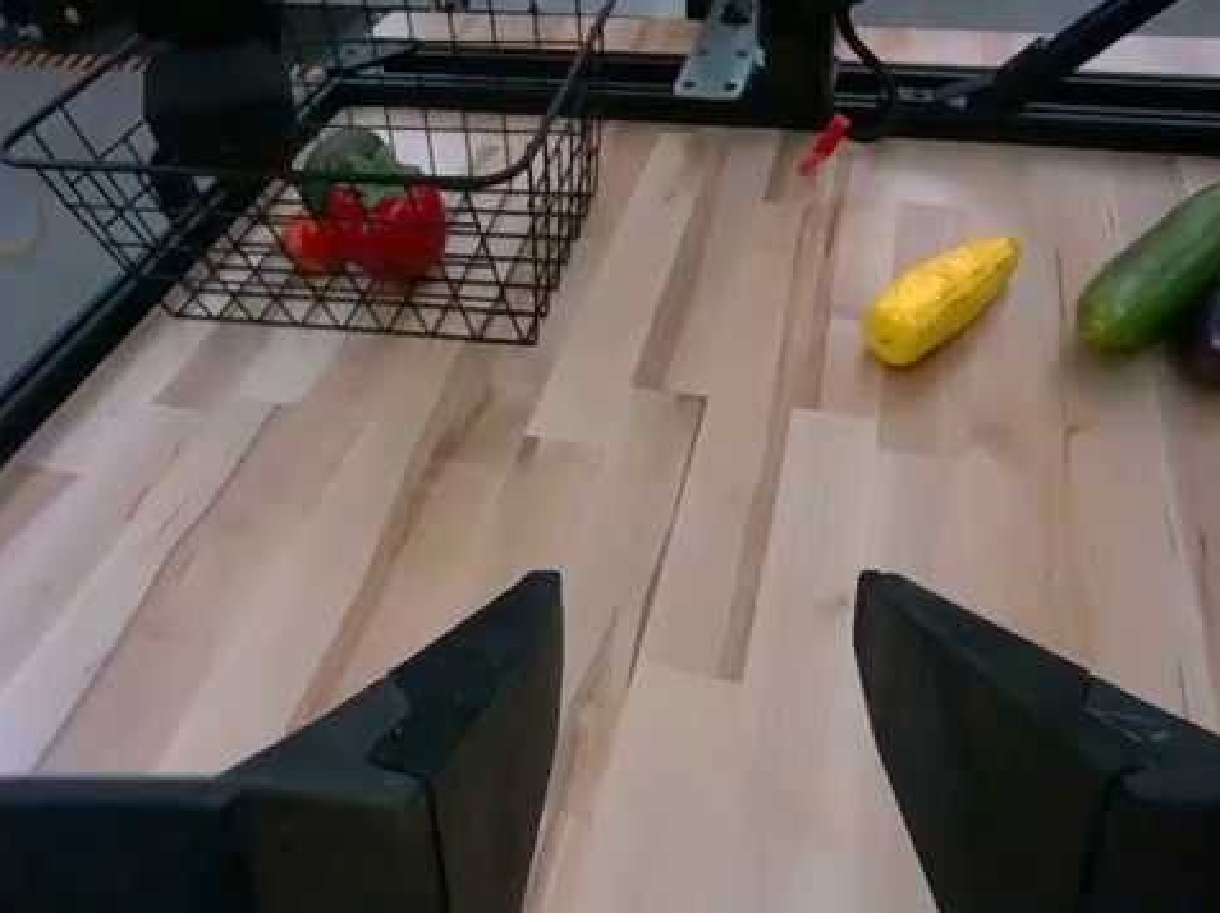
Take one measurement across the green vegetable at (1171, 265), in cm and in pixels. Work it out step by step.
Real span: about 4.6 cm
Edges: (1141, 235), (1204, 299)
Span in the image = sqrt((1204 - 1141)^2 + (299 - 235)^2) = 90 px
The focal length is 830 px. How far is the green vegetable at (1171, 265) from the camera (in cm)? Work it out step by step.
Depth = focal length * real span / span in the image = 830 * 4.6 / 90 = 42.4 cm
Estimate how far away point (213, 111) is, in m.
0.361
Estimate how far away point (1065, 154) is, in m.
0.563
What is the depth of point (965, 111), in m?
0.573
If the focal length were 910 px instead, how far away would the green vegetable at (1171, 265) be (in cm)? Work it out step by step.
Depth = focal length * real span / span in the image = 910 * 4.6 / 90 = 46.5 cm
